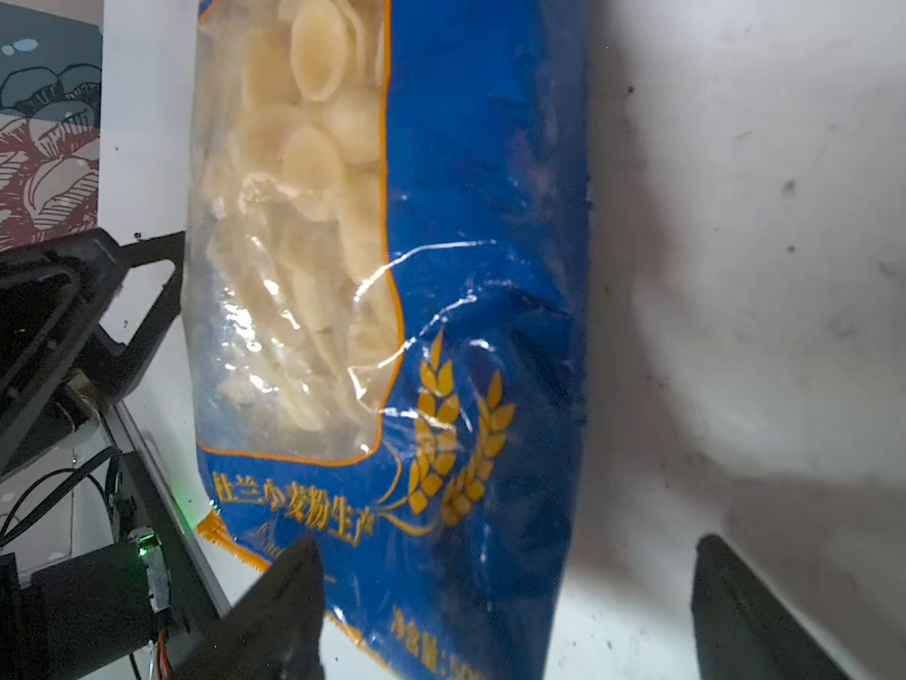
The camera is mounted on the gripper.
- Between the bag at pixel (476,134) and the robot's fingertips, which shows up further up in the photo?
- the bag at pixel (476,134)
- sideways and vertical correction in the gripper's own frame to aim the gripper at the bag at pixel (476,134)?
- left 0.007 metres, up 0.066 metres
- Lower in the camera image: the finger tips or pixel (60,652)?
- pixel (60,652)
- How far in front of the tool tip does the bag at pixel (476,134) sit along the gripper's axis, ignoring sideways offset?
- around 0.034 metres
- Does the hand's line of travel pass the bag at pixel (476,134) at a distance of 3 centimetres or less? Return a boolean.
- false
